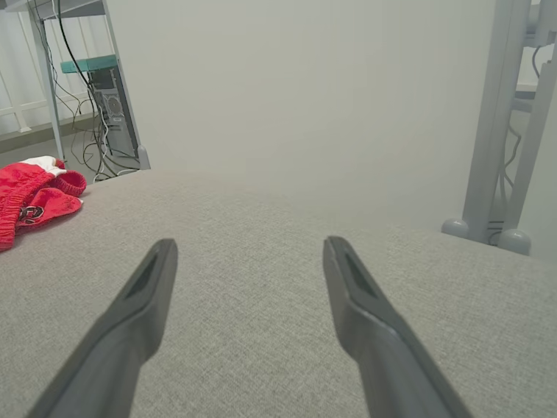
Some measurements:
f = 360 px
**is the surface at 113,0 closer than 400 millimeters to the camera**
No.

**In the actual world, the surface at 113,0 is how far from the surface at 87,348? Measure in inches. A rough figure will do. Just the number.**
39

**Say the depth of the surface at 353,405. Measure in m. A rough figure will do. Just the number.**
0.19

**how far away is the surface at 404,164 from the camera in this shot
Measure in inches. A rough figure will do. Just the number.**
24

